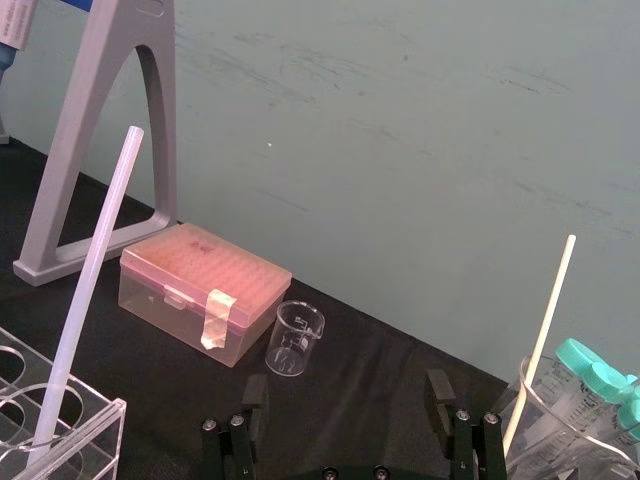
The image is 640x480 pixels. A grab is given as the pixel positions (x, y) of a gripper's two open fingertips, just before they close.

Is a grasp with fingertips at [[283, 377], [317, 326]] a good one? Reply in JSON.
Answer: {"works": true}

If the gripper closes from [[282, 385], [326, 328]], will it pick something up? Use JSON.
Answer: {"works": true}

